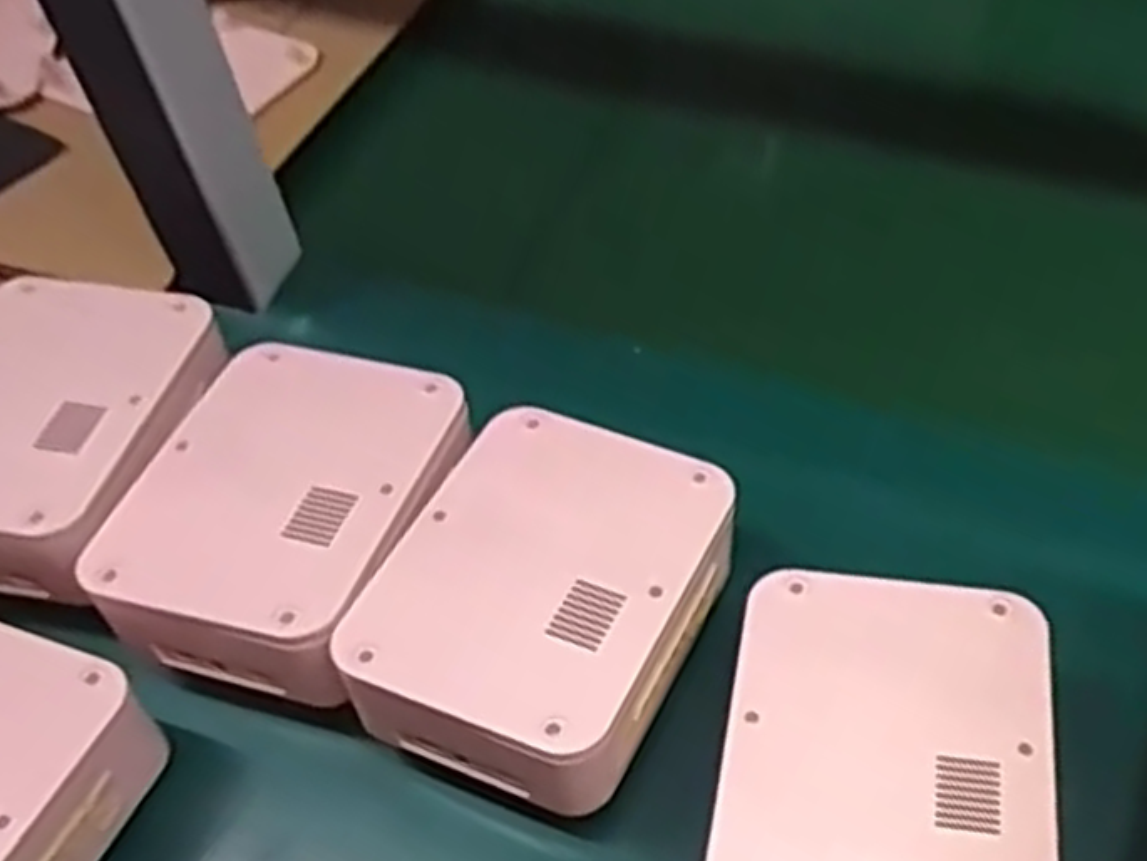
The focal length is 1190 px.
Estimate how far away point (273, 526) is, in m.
0.419
